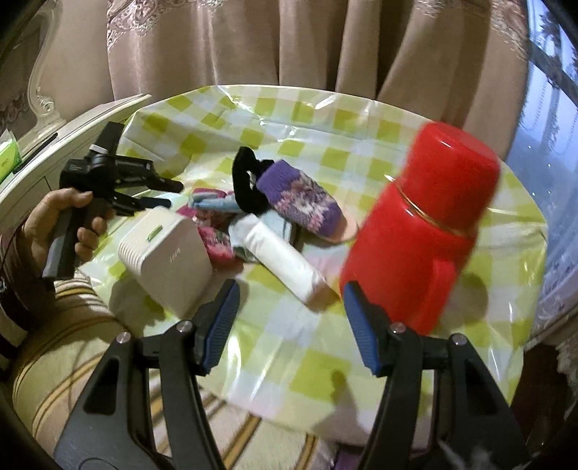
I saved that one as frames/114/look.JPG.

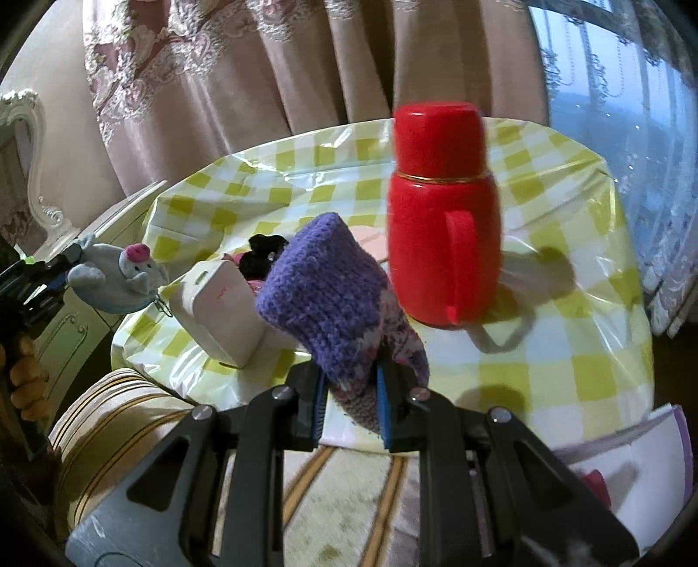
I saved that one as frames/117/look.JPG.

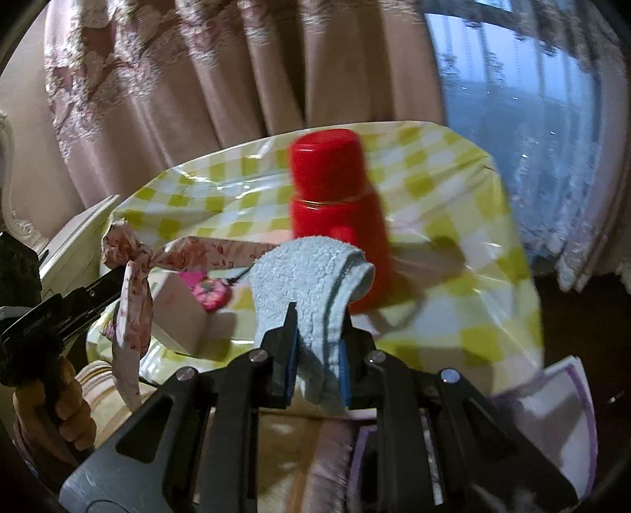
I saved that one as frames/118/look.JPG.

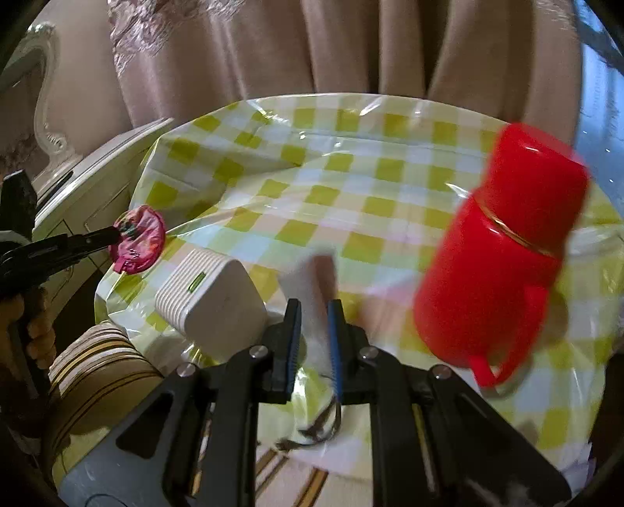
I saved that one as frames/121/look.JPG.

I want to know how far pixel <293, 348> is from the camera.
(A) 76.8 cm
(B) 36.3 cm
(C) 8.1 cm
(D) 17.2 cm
C
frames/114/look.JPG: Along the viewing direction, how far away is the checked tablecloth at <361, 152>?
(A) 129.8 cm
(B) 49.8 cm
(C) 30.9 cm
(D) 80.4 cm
B
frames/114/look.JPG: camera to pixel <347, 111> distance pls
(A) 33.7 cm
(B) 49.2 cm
B
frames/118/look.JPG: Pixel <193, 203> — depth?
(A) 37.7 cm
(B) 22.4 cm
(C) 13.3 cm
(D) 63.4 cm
D
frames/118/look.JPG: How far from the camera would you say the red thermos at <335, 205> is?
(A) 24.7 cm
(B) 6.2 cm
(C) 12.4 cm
A
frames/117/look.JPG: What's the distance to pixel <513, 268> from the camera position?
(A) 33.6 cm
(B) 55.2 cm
A
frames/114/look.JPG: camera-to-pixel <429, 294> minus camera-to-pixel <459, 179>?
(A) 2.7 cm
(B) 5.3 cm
A
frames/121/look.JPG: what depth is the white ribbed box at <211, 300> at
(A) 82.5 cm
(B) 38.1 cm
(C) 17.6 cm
C
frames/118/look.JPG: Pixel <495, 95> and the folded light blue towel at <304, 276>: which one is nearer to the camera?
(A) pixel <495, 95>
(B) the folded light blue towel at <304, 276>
B
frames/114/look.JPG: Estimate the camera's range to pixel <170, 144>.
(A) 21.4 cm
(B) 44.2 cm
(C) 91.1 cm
B
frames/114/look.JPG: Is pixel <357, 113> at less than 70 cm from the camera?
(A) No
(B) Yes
B
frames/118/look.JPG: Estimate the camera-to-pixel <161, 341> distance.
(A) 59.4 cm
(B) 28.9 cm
B
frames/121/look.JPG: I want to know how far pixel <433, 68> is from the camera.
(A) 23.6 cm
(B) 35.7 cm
B
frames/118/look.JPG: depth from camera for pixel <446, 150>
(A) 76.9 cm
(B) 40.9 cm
B
